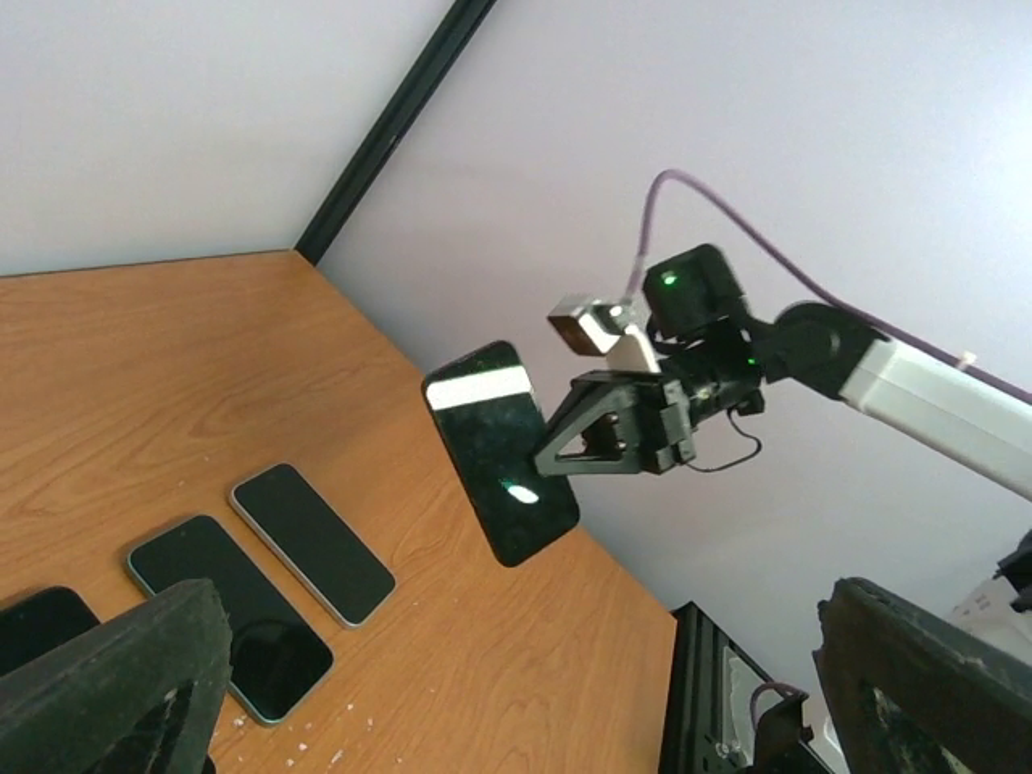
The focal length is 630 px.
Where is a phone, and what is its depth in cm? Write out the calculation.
Pixel: (287, 515)
Edge pixels: (254, 477), (376, 609)
Apparent span = sqrt((376 - 254)**2 + (609 - 477)**2) = 180 px
Physical span ~ 14.5 cm
Distance from the camera = focal length * physical span / apparent span = 630 * 14.5 / 180 = 50.8 cm
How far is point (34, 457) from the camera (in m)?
0.415
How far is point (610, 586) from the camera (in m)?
0.762
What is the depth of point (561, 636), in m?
0.641
